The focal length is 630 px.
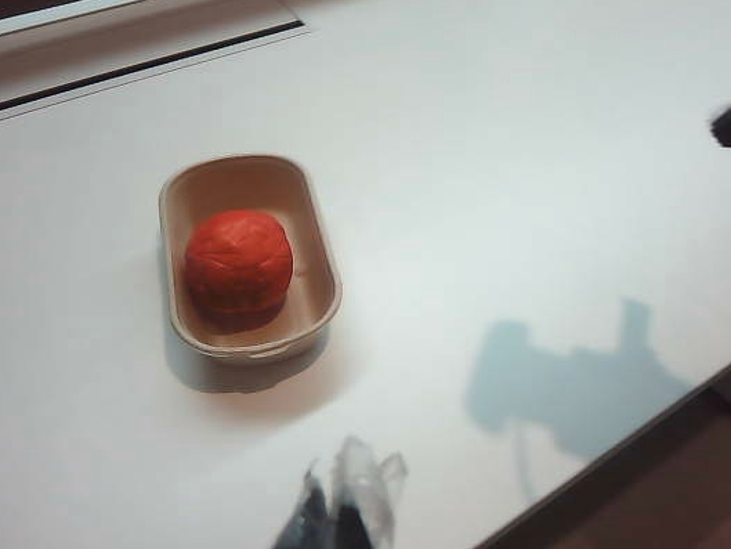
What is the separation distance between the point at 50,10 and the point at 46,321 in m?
0.45

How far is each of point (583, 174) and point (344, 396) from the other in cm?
31.3

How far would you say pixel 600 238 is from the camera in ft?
1.71

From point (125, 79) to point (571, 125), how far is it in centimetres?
45.7

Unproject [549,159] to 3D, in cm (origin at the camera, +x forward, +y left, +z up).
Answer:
(58.6, -17.4, 10.9)

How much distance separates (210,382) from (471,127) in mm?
352

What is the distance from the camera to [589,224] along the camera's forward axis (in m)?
0.53

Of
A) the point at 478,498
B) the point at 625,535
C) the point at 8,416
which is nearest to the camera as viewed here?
the point at 478,498

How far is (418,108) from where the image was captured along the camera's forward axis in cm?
63.1

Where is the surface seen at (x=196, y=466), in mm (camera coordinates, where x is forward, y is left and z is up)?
(396, 104, -119)

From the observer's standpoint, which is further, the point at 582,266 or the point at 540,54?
the point at 540,54

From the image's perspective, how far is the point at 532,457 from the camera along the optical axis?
0.40 metres

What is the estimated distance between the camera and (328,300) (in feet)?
1.42

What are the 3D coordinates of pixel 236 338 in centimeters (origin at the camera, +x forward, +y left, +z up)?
(45.2, 9.2, -4.5)

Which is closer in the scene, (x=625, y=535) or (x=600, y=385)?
(x=600, y=385)

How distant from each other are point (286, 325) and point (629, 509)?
3.063ft

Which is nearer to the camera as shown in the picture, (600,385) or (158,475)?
(158,475)

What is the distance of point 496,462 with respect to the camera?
15.67 inches

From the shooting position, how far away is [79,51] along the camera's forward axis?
684 millimetres

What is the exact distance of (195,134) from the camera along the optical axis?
600 mm

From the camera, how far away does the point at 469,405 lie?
16.64 inches

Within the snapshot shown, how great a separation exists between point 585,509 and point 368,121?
86.0 cm

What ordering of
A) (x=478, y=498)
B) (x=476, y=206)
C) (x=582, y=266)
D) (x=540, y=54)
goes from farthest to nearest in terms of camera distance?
(x=540, y=54)
(x=476, y=206)
(x=582, y=266)
(x=478, y=498)
